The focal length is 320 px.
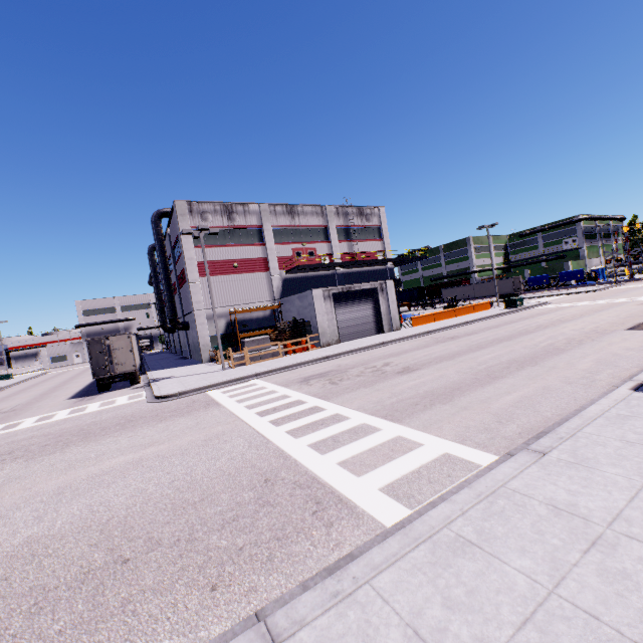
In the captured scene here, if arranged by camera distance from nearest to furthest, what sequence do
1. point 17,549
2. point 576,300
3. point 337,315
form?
point 17,549
point 337,315
point 576,300

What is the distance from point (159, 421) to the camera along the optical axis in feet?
42.0

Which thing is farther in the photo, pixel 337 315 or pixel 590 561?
pixel 337 315

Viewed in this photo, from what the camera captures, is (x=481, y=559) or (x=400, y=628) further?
(x=481, y=559)

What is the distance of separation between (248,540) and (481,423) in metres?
5.83

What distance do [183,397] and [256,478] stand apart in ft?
37.5

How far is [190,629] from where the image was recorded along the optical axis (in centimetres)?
364

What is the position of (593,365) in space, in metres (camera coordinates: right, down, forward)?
(9.29, 1.49, 10.99)

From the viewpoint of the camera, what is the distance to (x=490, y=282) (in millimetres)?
58188

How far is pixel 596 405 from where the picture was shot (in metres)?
7.10

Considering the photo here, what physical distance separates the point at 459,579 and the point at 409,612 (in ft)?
2.22

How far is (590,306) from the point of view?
27.2 m

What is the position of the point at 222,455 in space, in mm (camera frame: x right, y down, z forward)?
(-2585, 3504, 8398)

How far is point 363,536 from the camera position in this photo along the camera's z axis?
4.67 m

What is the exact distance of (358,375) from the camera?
604 inches

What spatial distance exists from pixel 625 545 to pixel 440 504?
1.97m

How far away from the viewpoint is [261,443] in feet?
28.8

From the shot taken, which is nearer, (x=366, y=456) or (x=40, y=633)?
(x=40, y=633)

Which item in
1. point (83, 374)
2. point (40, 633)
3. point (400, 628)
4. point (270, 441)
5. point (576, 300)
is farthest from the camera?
point (83, 374)

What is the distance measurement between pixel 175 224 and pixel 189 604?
33258 millimetres

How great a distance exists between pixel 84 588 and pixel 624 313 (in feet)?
92.9

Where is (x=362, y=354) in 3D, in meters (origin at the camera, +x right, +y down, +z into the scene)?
(2.73, 2.19, 21.61)

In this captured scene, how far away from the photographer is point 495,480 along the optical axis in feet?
16.4
